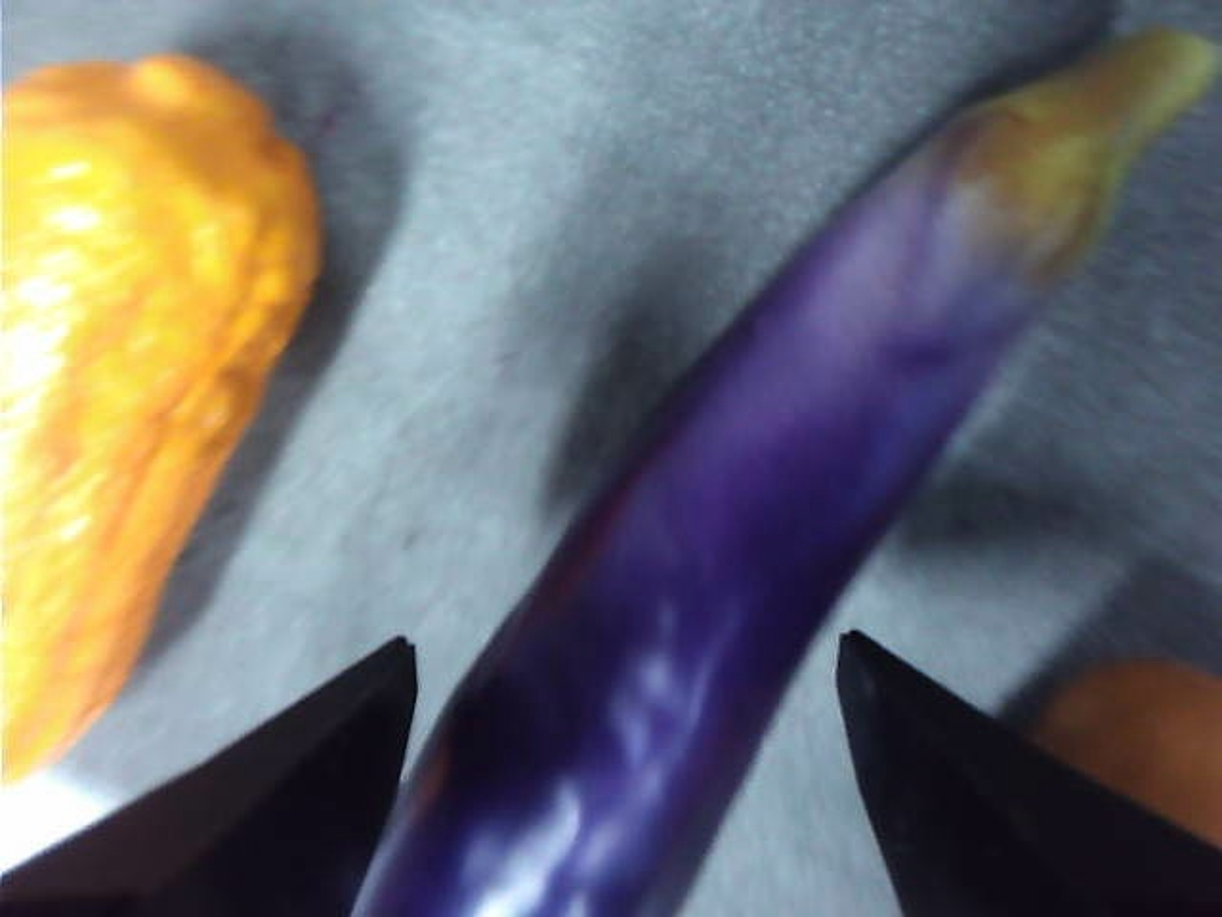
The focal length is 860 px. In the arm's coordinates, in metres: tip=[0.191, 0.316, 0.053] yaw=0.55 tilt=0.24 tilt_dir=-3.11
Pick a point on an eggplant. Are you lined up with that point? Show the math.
Eggplant: pixel (764, 554)
Going straight down, the gripper lands at: (633, 662)
Offset right in the image ≈ 0.018 m
Offset up in the image ≈ 0.017 m
Image right, in the arm's axes = (cos(yaw), sin(yaw)) = (cos(0.55), sin(0.55)) = (0.853, 0.523)
Image up, in the arm's axes = (-sin(yaw), cos(yaw)) = (-0.523, 0.853)
Move = offset right × image right + offset up × image up = 0.018 × (0.853, 0.523) + 0.017 × (-0.523, 0.853) = (0.006, 0.024) m
Goal = tip + move = (0.191, 0.316) + (0.006, 0.024) = (0.197, 0.340) m
Length of the move = √(0.006² + 0.024²) = 0.025 m
Lined up (within 0.02 m)? 0.025 ≥ 0.02, so no
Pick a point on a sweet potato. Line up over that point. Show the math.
Sweet potato: pixel (1127, 734)
Going straight down, the gripper lands at: (633, 662)
Offset right in the image ≈ 0.069 m
Offset up in the image ≈ -0.007 m
Image right, in the arm's axes = (cos(yaw), sin(yaw)) = (cos(0.55), sin(0.55)) = (0.853, 0.523)
Image up, in the arm's axes = (-sin(yaw), cos(yaw)) = (-0.523, 0.853)
Move = offset right × image right + offset up × image up = 0.069 × (0.853, 0.523) + (-0.007) × (-0.523, 0.853) = (0.063, 0.030) m
Goal = tip + move = (0.191, 0.316) + (0.063, 0.030) = (0.254, 0.346) m
Length of the move = √(0.063² + 0.030²) = 0.070 m
Lined up before the move (within 0.02 m)? 0.070 ≥ 0.02, so no
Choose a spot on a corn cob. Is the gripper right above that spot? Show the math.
Corn cob: pixel (115, 383)
Going straight down, the gripper lands at: (633, 662)
Offset right in the image ≈ -0.073 m
Offset up in the image ≈ 0.039 m
Image right, in the arm's axes = (cos(yaw), sin(yaw)) = (cos(0.55), sin(0.55)) = (0.853, 0.523)
Image up, in the arm's axes = (-sin(yaw), cos(yaw)) = (-0.523, 0.853)
Move = offset right × image right + offset up × image up = -0.073 × (0.853, 0.523) + 0.039 × (-0.523, 0.853) = (-0.083, -0.005) m
Goal = tip + move = (0.191, 0.316) + (-0.083, -0.005) = (0.108, 0.311) m
Length of the move = √((-0.083)² + (-0.005)²) = 0.083 m
Lined up (within 0.02 m)? 0.083 ≥ 0.02, so no
